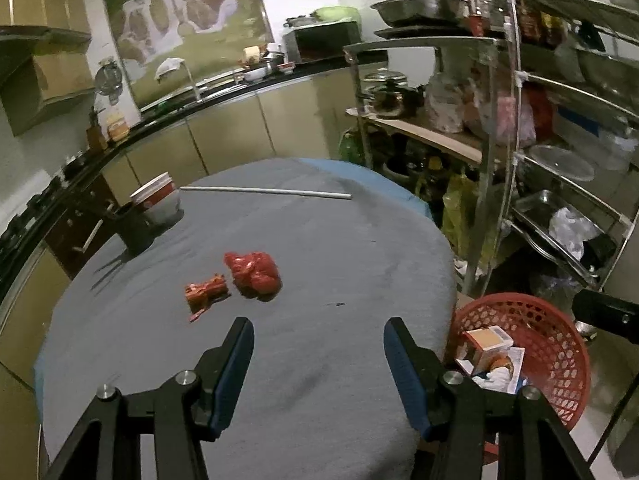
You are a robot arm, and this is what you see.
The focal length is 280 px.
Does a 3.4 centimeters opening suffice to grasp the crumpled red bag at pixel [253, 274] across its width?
no

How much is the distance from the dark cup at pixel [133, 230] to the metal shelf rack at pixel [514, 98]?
~87.2 centimeters

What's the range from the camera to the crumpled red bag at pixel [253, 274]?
~37.4 centimeters

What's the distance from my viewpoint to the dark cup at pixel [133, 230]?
~54.2 centimeters

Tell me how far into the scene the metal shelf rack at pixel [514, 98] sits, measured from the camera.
~40.6 centimeters

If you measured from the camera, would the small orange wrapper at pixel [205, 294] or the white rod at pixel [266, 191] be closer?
the small orange wrapper

